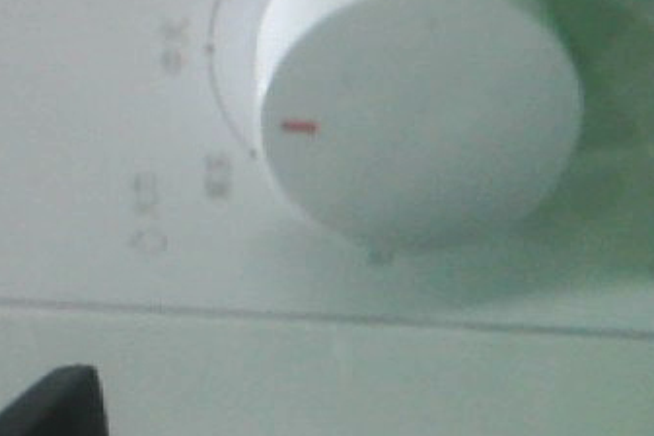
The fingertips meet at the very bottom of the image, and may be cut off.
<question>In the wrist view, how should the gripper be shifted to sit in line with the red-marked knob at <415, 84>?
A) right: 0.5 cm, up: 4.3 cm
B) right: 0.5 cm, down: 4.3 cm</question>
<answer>A</answer>
